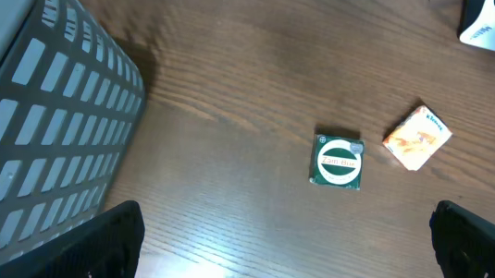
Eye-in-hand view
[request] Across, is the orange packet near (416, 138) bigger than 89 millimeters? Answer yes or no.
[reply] no
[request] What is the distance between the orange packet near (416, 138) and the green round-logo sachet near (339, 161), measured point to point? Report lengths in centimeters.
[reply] The distance is about 10.8 centimeters.
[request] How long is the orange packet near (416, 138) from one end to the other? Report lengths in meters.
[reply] Around 0.079 meters long.
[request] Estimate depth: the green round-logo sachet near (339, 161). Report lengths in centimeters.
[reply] Roughly 38.4 centimeters from the viewpoint.
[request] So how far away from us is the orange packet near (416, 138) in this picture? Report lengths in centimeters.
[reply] It's 39.3 centimeters away.
